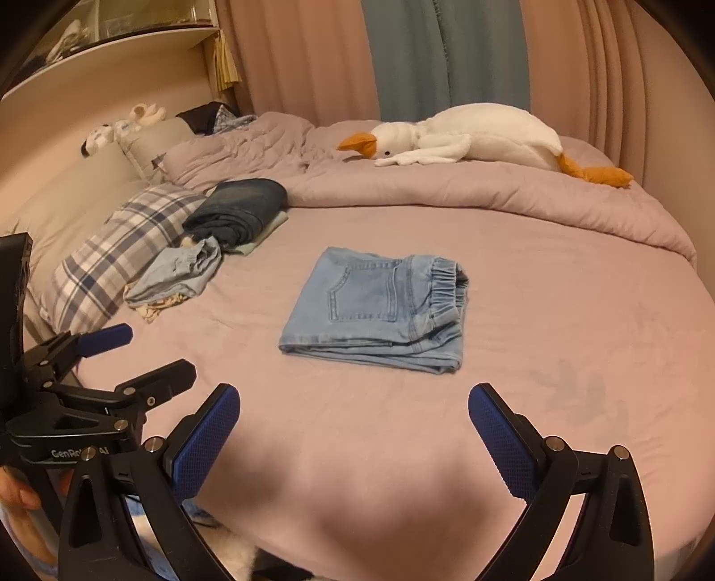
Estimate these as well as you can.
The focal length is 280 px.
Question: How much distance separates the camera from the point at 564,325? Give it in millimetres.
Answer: 292 mm

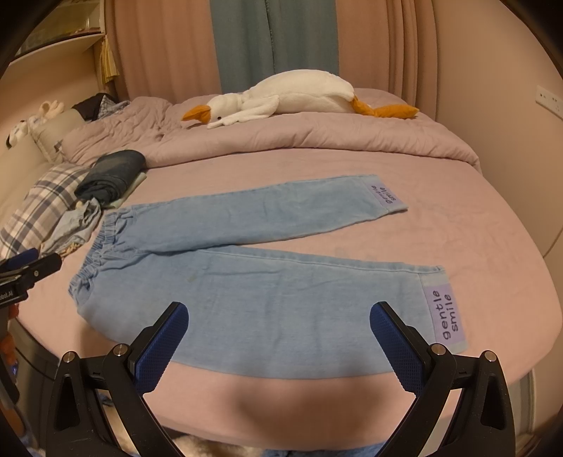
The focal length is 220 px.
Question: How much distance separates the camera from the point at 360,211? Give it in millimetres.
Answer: 359 mm

